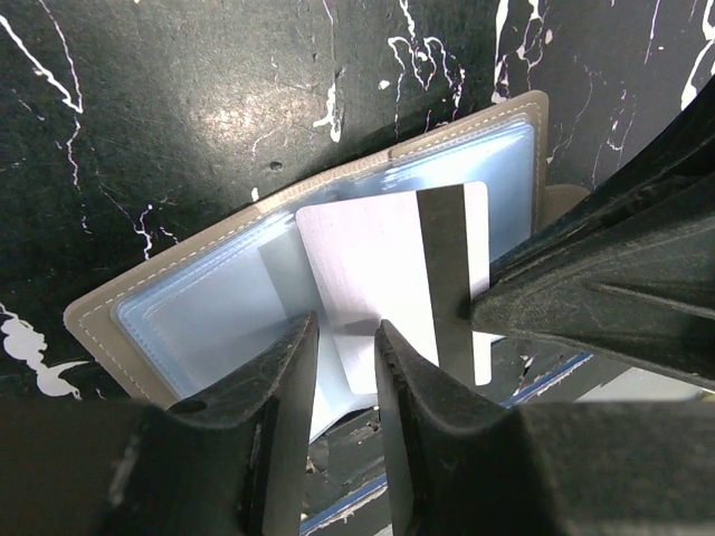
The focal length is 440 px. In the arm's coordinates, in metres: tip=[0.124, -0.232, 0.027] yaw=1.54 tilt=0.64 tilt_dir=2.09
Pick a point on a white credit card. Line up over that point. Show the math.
White credit card: at (369, 268)
Where the gripper would land: (344, 326)
Offset right in the image ~ 0.006 m
Offset up in the image ~ 0.023 m
Image right, in the arm's axes = (cos(yaw), sin(yaw)) = (cos(1.54), sin(1.54)) = (0.031, 1.000)
Image up, in the arm's axes = (-sin(yaw), cos(yaw)) = (-1.000, 0.031)
Move = offset right * image right + offset up * image up = 0.006 * (0.031, 1.000) + 0.023 * (-1.000, 0.031) = (-0.023, 0.007) m
New position = tip + move = (0.124, -0.232) + (-0.023, 0.007) = (0.101, -0.225) m
Distance to move = sqrt((-0.023)**2 + 0.007**2) = 0.024 m
Already lined up (within 0.02 m)? 0.024 >= 0.02, so no
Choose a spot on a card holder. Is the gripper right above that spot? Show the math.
Card holder: at (202, 302)
Where the gripper would land: (344, 326)
Offset right in the image ~ -0.043 m
Offset up in the image ~ 0.022 m
Image right, in the arm's axes = (cos(yaw), sin(yaw)) = (cos(1.54), sin(1.54)) = (0.031, 1.000)
Image up, in the arm's axes = (-sin(yaw), cos(yaw)) = (-1.000, 0.031)
Move = offset right * image right + offset up * image up = -0.043 * (0.031, 1.000) + 0.022 * (-1.000, 0.031) = (-0.023, -0.042) m
New position = tip + move = (0.124, -0.232) + (-0.023, -0.042) = (0.101, -0.274) m
Distance to move = sqrt((-0.023)**2 + (-0.042)**2) = 0.048 m
Lined up (within 0.02 m)? 0.048 >= 0.02, so no
